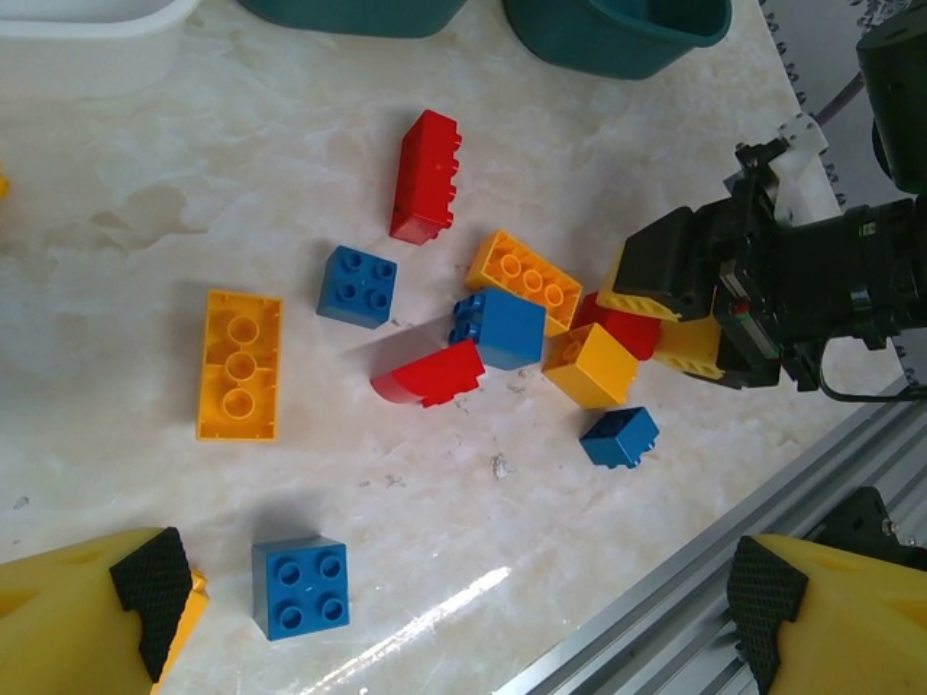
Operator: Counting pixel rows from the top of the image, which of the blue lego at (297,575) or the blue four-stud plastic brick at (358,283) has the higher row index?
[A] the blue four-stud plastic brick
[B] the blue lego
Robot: [B]
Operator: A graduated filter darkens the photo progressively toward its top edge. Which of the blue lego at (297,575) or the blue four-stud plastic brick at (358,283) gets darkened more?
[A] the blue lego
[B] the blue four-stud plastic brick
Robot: [B]
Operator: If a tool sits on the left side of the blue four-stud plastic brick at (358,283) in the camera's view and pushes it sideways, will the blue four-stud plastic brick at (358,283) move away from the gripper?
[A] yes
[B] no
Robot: [B]
